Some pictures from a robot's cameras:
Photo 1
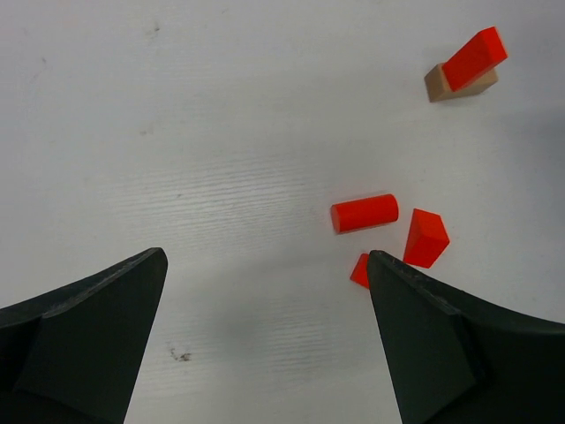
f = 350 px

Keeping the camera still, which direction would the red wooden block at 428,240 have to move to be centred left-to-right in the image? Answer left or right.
left
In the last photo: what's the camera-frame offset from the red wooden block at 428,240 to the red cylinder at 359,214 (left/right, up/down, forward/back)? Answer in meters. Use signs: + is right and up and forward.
-0.056, 0.021, -0.002
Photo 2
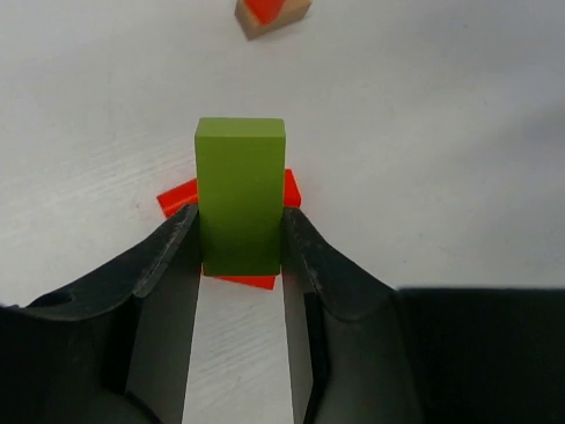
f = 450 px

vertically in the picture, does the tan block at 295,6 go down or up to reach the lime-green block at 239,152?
down
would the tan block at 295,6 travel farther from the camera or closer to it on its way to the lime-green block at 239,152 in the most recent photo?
closer
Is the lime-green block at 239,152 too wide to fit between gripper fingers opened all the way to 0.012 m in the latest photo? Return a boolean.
True
